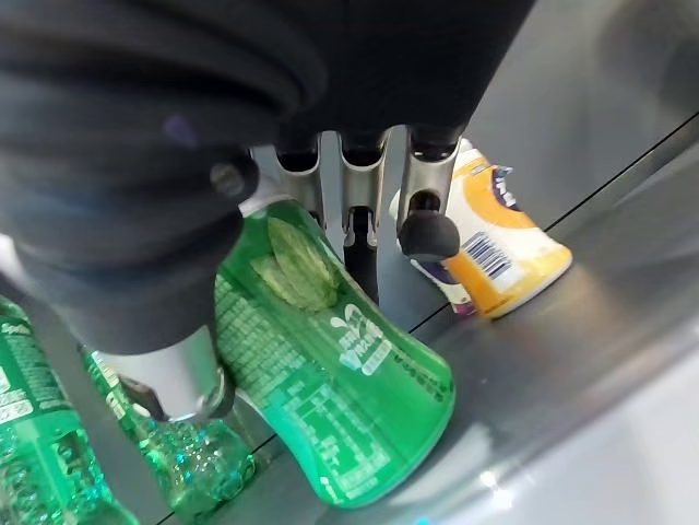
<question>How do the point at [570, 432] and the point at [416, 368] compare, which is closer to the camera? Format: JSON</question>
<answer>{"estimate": "point at [570, 432]"}</answer>
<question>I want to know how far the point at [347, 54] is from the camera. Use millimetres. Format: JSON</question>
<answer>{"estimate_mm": 60}</answer>
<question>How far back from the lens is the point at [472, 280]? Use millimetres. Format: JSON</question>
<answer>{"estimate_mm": 204}</answer>
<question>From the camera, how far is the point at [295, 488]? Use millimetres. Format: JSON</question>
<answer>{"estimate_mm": 173}</answer>
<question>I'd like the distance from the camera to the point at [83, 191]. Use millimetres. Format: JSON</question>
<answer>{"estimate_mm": 53}</answer>
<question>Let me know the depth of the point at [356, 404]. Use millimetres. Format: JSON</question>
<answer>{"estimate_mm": 98}</answer>
